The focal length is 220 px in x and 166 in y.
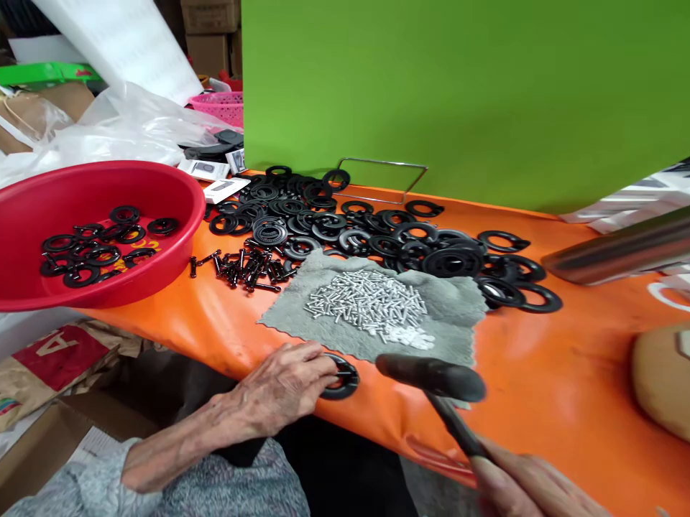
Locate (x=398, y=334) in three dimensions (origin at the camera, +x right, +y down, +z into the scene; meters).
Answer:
(0.057, 0.125, 0.345)

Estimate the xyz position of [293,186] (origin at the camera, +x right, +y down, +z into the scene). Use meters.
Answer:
(-0.098, -0.200, 0.483)

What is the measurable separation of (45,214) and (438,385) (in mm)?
558

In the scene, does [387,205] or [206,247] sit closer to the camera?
[206,247]

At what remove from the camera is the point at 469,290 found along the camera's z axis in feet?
1.321

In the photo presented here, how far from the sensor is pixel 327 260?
0.364 metres

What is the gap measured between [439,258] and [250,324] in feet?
0.986

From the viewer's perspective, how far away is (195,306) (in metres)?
0.265

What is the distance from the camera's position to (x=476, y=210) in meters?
0.576

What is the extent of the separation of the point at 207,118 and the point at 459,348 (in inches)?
31.16

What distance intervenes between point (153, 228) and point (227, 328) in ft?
0.899

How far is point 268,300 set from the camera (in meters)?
0.319

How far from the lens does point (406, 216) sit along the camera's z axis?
50.4cm

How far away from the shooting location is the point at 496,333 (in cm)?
39.8

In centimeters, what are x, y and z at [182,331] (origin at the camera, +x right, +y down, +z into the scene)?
(-19.2, 13.0, 23.8)

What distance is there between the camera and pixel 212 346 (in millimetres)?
245

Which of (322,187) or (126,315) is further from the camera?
(322,187)

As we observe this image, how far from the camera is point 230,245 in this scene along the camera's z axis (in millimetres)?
367

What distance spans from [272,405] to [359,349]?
0.147 meters

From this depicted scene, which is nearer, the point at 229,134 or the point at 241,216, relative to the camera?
the point at 241,216

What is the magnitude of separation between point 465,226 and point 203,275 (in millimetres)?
471
